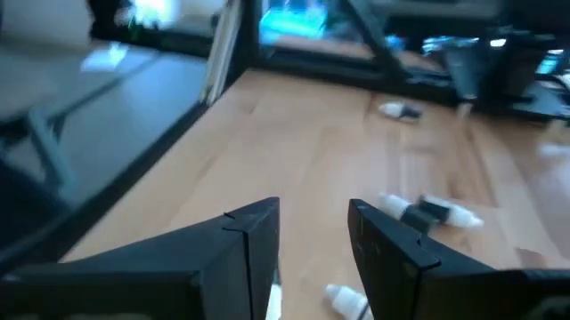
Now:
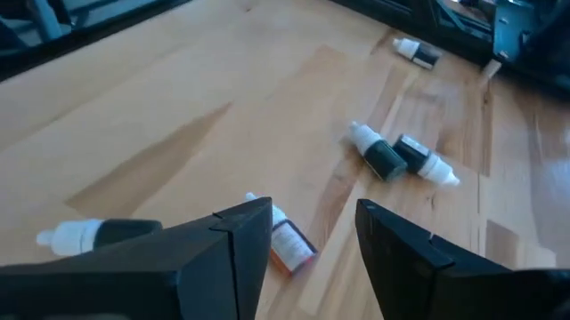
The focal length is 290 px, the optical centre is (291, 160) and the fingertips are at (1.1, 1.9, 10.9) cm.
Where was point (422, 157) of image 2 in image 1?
[445, 210]
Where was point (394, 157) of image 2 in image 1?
[425, 217]
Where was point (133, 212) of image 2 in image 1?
out of view
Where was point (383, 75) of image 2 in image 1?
[382, 140]
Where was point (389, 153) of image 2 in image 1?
[420, 214]
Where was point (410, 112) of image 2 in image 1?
[414, 168]
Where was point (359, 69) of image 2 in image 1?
[361, 141]
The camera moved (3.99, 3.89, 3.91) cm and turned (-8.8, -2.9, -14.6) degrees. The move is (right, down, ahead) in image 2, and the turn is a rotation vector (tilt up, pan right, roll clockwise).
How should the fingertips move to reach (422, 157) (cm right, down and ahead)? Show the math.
Same point in image 1: (445, 210)
Lens distortion: small
Without the rotation = (445, 210) rotated by (8.8, 2.9, 14.6) degrees = (448, 205)
Shift in y = 205 - 157 = 48 px
Pixels from centre = 205 - 160 = 45 px
Depth = (focal length · move down - pixels from centre · move ahead) / shift = (290 · 3.89 - 45 · 3.91) / 48 = (1128.1 - 175.95) / 48 = 952.15 / 48 = 19.8 cm
Right of the camera = (x - centre x) · depth / focal length = (422 - 291) · 19.8 / 290 = 8.9 cm
Down from the camera = (y - centre y) · depth / focal length = (157 - 160) · 19.8 / 290 = -0.2 cm
From the fingertips = (right, down, depth) - fingertips = (8.9, -0.2, 19.8) - (1.1, 1.9, 10.9) = (7.8, -2.1, 8.9) cm
Between the fingers? no
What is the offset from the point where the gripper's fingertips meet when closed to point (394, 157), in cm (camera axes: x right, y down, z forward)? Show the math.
Same point in image 1: (425, 217)
Lens distortion: small
Without the rotation = (425, 217) rotated by (8.8, 2.9, 14.6) degrees = (426, 206)
Shift in y = 206 - 157 = 49 px
Pixels from centre = 206 - 160 = 46 px
Depth = (focal length · move down - pixels from centre · move ahead) / shift = (290 · 3.89 - 46 · 3.91) / 49 = (1128.1 - 179.86) / 49 = 948.24 / 49 = 19.4 cm
Right of the camera = (x - centre x) · depth / focal length = (394 - 291) · 19.4 / 290 = 6.9 cm
Down from the camera = (y - centre y) · depth / focal length = (157 - 160) · 19.4 / 290 = -0.2 cm
From the fingertips = (right, down, depth) - fingertips = (6.9, -0.2, 19.4) - (1.1, 1.9, 10.9) = (5.8, -2.1, 8.5) cm
Between the fingers? no
